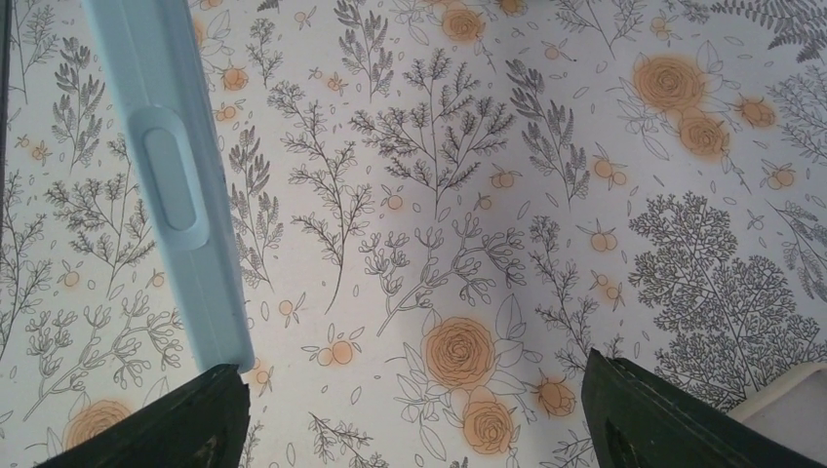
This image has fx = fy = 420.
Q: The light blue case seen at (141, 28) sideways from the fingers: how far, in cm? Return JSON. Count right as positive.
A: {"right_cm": -4.6}
